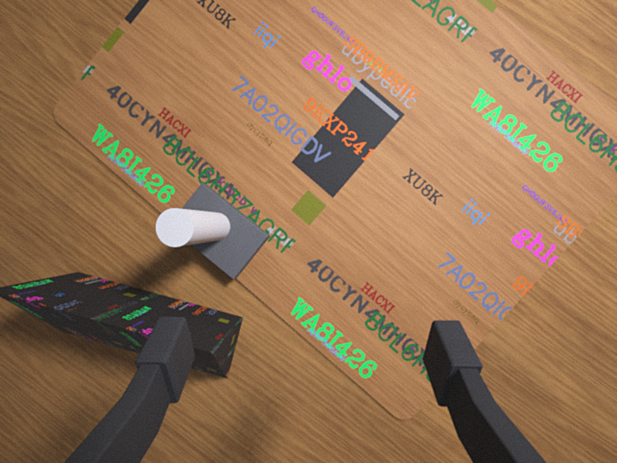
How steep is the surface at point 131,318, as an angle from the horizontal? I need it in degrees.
Approximately 90°
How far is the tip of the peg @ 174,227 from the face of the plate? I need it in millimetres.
Approximately 67 mm
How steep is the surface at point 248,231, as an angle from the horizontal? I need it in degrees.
Approximately 0°
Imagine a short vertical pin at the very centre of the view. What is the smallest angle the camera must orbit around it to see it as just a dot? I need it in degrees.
Approximately 3°
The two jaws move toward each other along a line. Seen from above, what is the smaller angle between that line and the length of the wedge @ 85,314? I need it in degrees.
Approximately 14°
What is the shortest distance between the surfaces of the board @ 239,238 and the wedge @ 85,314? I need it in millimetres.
Approximately 28 mm
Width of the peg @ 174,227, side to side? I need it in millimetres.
Approximately 20 mm
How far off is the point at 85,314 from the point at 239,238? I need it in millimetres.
Approximately 100 mm
